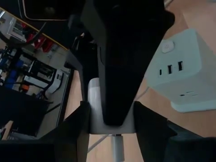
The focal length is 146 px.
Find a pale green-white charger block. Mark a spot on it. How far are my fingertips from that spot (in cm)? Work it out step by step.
Where the fingertips would meet: at (112, 107), depth: about 11.0 cm
Pale green-white charger block: at (188, 67), depth: about 15.5 cm
Forward = object depth - fingertip depth = 15.5 - 11.0 = 4.5 cm
Right of the fingertips: about 8.5 cm
Down from the fingertips: about -3.5 cm
Straight-line distance = sqrt(forward^2 + right^2 + down^2) = sqrt(4.5^2 + 8.5^2 + (-3.5)^2) = 10.2 cm
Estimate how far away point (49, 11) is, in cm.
13.8
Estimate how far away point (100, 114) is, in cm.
10.0
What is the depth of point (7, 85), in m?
3.251
